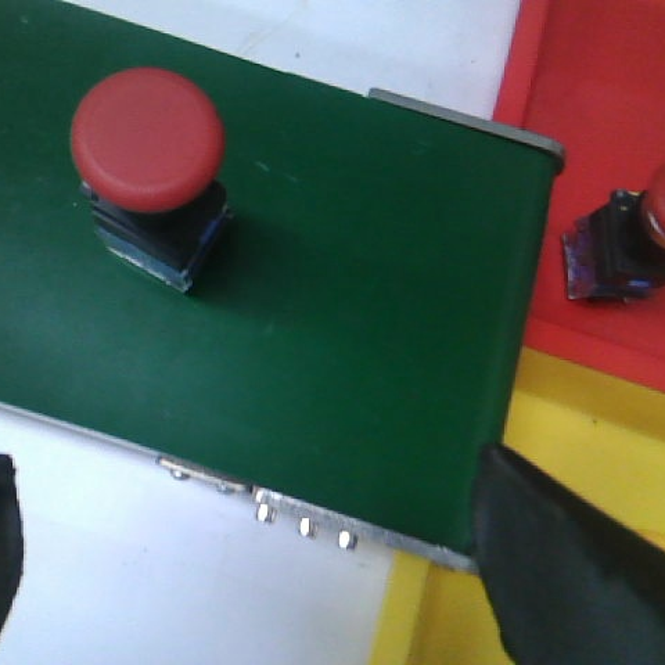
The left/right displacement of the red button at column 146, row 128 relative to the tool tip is 2.8 centimetres to the left.
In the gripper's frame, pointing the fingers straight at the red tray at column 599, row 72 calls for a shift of 17.3 centimetres to the right and 6.4 centimetres up.
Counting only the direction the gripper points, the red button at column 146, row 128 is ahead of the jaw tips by 7.6 centimetres.
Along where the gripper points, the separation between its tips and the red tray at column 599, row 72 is 27.1 centimetres.
